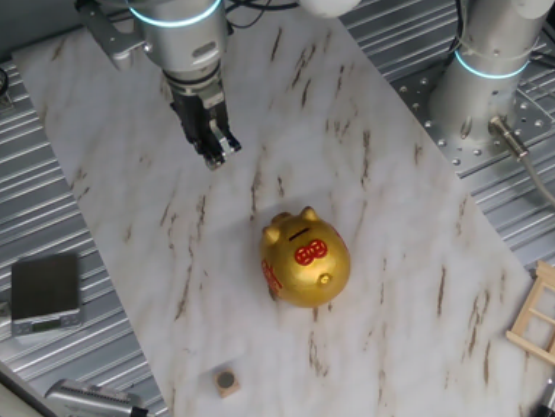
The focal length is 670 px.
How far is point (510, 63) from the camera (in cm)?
105.1
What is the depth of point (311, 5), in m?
0.636
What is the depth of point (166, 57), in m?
0.726
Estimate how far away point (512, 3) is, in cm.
94.2
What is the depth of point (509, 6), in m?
0.951
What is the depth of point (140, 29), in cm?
71.1
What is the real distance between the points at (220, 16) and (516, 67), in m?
0.549
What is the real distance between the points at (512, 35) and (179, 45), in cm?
53.0
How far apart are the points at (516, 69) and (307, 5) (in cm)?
54.4
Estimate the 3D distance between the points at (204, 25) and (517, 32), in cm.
51.2
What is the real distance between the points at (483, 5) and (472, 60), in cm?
10.1
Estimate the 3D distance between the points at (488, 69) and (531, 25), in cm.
10.0
